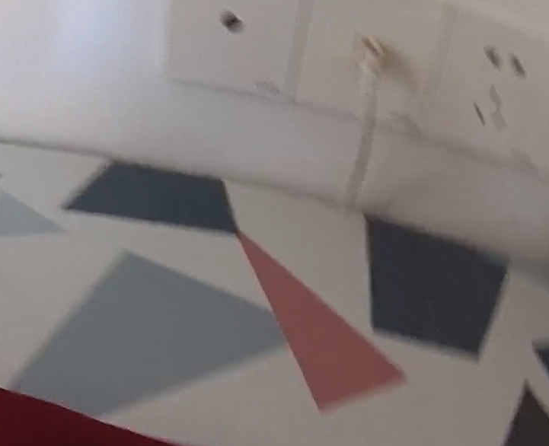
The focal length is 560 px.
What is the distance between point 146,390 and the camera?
21.4 cm

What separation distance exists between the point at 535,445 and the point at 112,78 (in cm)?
33.5

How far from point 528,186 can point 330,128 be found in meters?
0.141

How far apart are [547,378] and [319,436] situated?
0.144 m

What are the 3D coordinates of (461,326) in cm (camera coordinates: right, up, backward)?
(10.4, -5.2, -29.1)

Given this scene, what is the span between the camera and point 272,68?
1.131ft

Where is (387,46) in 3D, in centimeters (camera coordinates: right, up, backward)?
(7.1, 11.0, -32.7)

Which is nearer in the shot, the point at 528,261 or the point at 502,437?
the point at 502,437

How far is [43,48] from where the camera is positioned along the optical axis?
13.96 inches

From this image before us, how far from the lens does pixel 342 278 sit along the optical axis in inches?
12.00

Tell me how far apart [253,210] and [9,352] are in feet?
0.583

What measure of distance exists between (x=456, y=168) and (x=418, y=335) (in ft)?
0.435

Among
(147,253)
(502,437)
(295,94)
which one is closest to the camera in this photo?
(502,437)

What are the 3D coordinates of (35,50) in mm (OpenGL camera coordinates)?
(-161, 129, -356)

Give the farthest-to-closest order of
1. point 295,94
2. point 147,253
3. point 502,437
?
point 295,94
point 147,253
point 502,437

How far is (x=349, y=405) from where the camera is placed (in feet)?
0.747

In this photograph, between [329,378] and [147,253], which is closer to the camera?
[329,378]

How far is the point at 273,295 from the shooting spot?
0.282m

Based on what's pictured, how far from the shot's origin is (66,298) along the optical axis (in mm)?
254

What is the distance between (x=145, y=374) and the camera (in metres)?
0.223

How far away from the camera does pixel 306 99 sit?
0.351m

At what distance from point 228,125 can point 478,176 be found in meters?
0.170

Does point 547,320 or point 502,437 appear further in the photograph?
point 547,320
